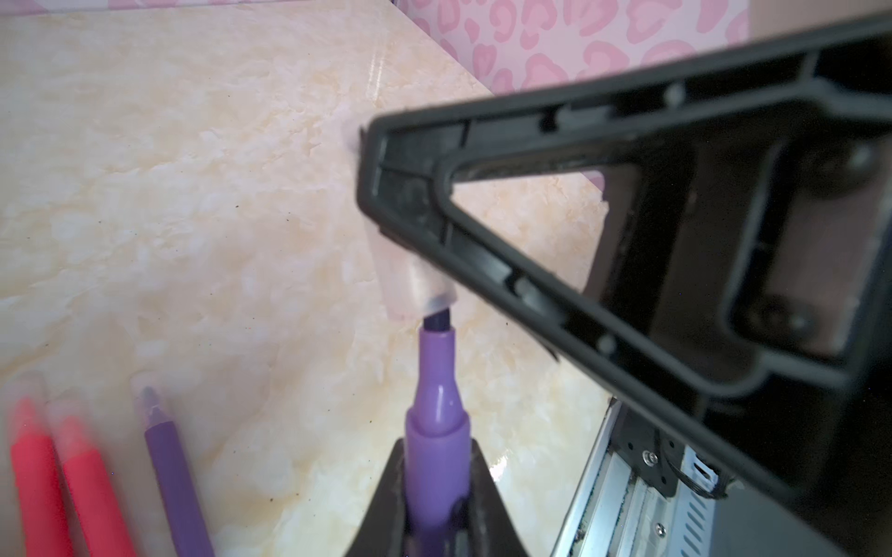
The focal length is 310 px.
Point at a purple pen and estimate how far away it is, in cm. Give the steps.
Pixel: (435, 461)
Opposite edges: (405, 432), (470, 433)
Size in the image = sqrt((470 - 405)**2 + (433 - 432)**2) = 65 px
Physical size ~ 1.3 cm
Distance = focal length * physical size / size in the image = 310 * 1.3 / 65 = 6.2 cm
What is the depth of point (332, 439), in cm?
23.8
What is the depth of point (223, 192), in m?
0.306
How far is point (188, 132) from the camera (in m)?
0.326
